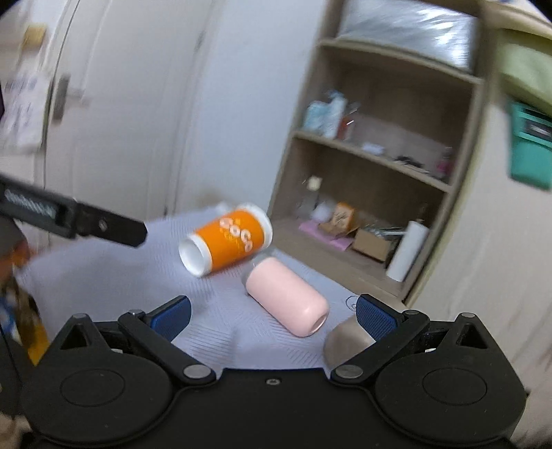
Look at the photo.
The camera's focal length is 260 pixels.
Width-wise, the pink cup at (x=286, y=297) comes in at 60 millimeters.
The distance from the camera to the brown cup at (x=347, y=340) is 237 millimeters.
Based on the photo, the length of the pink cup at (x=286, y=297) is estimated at 112 millimeters.
